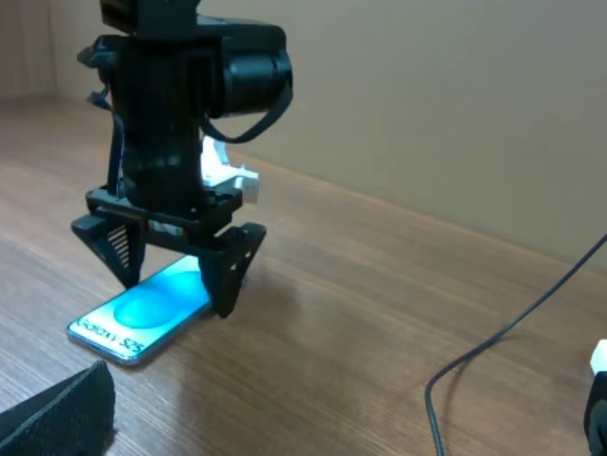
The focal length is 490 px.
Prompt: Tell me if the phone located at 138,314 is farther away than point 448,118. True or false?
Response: False

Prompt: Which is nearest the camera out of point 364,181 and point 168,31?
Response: point 168,31

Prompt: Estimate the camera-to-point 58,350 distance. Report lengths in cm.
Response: 37.1

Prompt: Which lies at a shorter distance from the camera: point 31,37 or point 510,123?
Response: point 510,123

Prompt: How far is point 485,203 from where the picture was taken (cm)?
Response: 59.7

